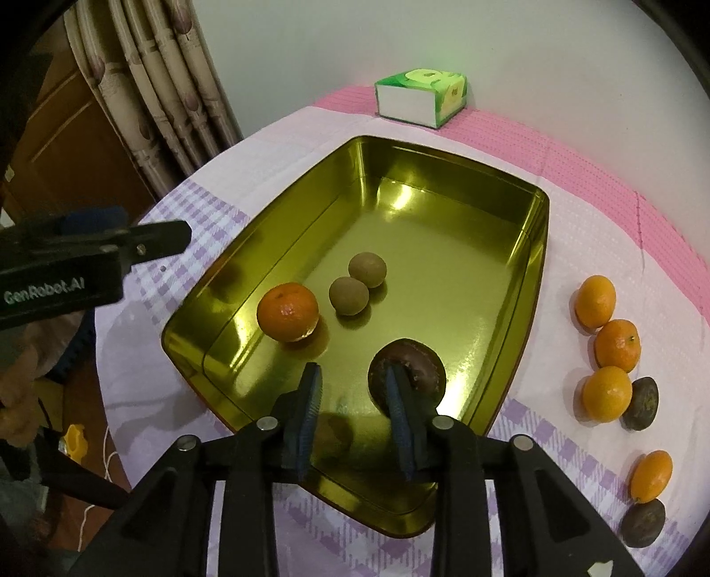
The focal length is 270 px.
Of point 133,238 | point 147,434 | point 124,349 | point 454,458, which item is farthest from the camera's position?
point 124,349

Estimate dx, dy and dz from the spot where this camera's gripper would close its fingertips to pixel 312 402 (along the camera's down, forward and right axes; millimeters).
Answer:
(-1, -38, -15)

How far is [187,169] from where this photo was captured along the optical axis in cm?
80.0

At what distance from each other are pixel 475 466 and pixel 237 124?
117.9 centimetres

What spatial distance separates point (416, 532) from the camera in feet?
0.246

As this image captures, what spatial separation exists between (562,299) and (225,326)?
25.0cm

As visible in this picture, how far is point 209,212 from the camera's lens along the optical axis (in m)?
0.260

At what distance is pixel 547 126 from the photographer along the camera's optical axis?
26.2 cm

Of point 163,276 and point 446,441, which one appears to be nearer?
point 446,441

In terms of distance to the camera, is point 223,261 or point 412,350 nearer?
point 412,350

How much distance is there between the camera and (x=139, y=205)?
2.633ft

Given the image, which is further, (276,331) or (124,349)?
(124,349)

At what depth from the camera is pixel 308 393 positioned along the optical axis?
9.4 cm

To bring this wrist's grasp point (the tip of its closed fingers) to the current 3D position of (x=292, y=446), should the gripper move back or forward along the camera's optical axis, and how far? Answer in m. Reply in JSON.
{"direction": "back", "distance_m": 0.060}

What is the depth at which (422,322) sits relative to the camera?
16.8 cm

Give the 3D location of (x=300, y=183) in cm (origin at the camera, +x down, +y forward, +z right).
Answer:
(-8.7, 18.6, -3.9)

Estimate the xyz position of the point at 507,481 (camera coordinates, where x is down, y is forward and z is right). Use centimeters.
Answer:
(4.8, 5.2, 4.1)

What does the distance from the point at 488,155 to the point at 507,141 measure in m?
0.062

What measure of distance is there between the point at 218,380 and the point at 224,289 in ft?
0.203

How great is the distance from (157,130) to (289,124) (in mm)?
745

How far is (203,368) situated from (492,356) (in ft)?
0.630

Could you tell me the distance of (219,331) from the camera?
17.9 centimetres

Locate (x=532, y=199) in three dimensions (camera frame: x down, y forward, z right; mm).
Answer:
(-76, 161, 133)

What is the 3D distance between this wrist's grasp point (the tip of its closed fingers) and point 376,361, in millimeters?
13

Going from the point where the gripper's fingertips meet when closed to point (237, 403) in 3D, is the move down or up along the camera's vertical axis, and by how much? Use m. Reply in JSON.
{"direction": "down", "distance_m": 0.029}

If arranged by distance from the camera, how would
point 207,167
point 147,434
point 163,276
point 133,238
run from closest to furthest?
point 133,238 → point 147,434 → point 163,276 → point 207,167

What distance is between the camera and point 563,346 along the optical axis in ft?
0.469
